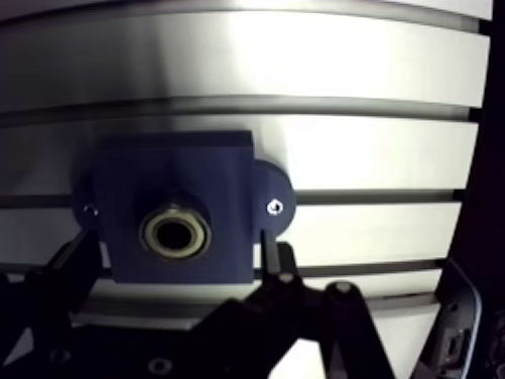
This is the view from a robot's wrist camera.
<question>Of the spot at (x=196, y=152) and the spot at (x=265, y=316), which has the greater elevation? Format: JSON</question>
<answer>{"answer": "spot at (x=265, y=316)"}</answer>
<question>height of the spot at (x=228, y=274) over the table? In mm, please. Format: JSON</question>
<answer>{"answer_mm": 26}</answer>
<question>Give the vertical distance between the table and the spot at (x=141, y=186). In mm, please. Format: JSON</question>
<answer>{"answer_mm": 25}</answer>
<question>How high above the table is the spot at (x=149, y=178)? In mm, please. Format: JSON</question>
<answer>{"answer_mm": 25}</answer>
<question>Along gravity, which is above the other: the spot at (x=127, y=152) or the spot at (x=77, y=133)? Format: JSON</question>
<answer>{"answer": "spot at (x=127, y=152)"}</answer>
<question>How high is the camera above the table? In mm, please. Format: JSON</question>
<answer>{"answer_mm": 182}</answer>
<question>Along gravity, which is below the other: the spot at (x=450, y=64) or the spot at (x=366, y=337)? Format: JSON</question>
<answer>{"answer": "spot at (x=450, y=64)"}</answer>
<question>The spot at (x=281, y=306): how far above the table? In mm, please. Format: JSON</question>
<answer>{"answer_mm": 98}</answer>
